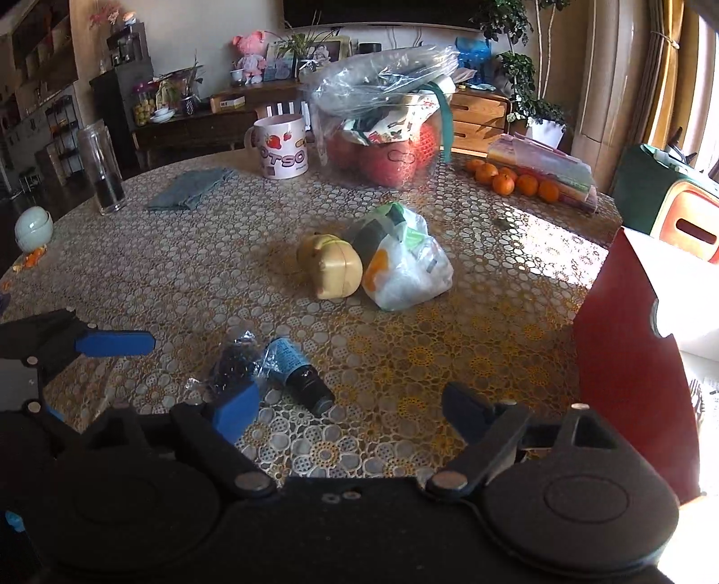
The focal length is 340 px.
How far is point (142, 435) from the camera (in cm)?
7.0
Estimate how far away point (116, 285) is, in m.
0.34
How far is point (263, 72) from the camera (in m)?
1.74
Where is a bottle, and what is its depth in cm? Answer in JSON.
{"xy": [290, 368], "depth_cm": 22.4}
